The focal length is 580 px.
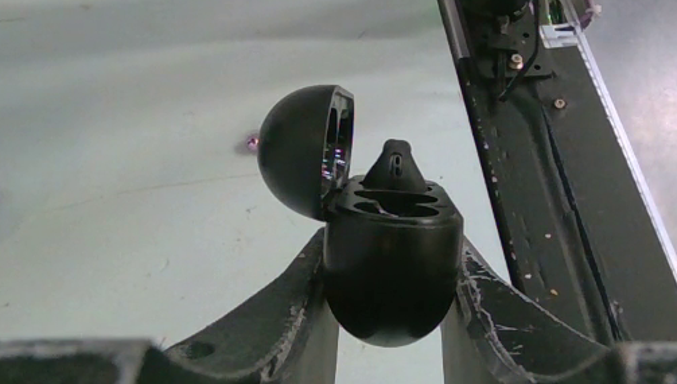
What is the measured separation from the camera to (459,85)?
515 mm

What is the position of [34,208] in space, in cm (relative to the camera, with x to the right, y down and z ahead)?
(-21.9, 1.1, 44.6)

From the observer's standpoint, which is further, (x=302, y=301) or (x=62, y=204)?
(x=62, y=204)

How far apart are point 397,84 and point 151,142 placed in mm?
209

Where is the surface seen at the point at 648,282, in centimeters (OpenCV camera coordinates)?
(22.9, 6.7, 40.6)

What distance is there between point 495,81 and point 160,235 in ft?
0.99

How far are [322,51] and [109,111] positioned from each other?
18.4cm

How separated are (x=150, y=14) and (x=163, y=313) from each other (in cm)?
28.8

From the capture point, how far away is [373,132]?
0.48 meters

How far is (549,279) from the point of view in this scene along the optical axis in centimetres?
41.0

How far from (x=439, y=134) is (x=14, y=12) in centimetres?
39.6

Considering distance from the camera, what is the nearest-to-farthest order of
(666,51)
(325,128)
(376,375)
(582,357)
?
1. (582,357)
2. (325,128)
3. (376,375)
4. (666,51)

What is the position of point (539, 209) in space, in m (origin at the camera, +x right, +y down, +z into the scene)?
(0.157, 0.014, 0.439)

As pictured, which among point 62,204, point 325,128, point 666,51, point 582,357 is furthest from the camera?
point 666,51

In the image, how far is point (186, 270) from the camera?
0.42 meters

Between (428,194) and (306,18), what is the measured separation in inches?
18.65

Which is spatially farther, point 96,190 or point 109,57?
point 109,57

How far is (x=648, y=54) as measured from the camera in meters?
0.52

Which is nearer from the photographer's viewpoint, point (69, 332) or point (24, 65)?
point (69, 332)

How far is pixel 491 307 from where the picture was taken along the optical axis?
0.299 ft

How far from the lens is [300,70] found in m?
0.51

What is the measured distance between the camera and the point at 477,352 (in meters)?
0.07

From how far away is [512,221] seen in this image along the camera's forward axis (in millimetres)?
434
